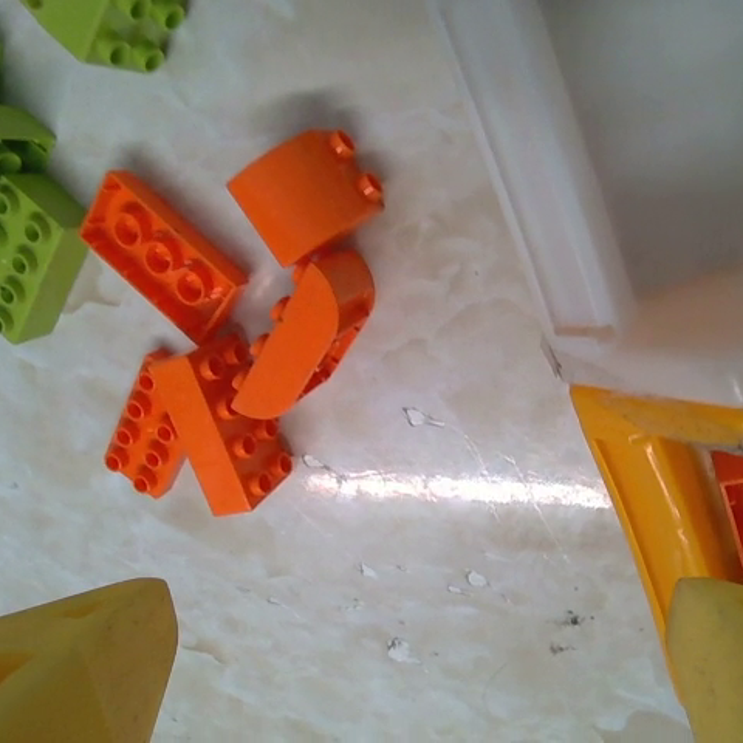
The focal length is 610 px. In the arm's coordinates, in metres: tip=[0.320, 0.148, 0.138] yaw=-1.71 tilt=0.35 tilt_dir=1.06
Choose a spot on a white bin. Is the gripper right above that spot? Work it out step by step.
White bin: at (534, 202)
Where the gripper would land: (541, 366)
Gap right in the picture ≈ 0.000 m
Gap up in the picture ≈ 0.057 m
Picture right, in the arm's axes = (cos(yaw), sin(yaw)) = (cos(-1.71), sin(-1.71)) = (-0.139, -0.990)
Picture up, in the arm's axes = (-sin(yaw), cos(yaw)) = (0.990, -0.139)
Move = gap right × picture right + gap up × picture up = 0.000 × (-0.139, -0.990) + 0.057 × (0.990, -0.139) = (0.056, -0.008) m
New position = tip + move = (0.320, 0.148) + (0.056, -0.008) = (0.376, 0.140) m
Length of the move = √(0.056² + (-0.008)²) = 0.057 m
Lined up (within 0.02 m)? 0.057 ≥ 0.02, so no
